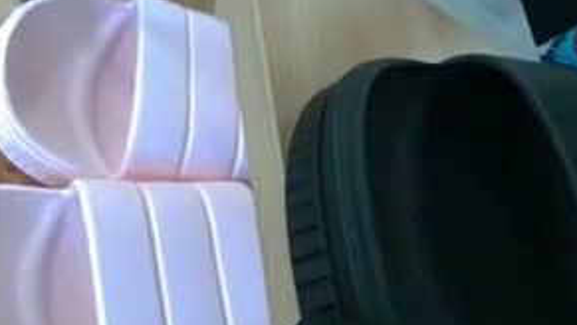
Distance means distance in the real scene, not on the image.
What distance is there between point x=258, y=86 and point x=177, y=109?
Answer:
11.8 centimetres
Say the depth of point x=258, y=86.
Answer:
16.4 centimetres
point x=203, y=78 or point x=78, y=282 nearer to camera
Answer:
point x=78, y=282
From point x=56, y=117, how far is point x=24, y=314?
Answer:
9.2 centimetres
Distance of point x=24, y=314 from camera < 30 centimetres?
Answer:
yes
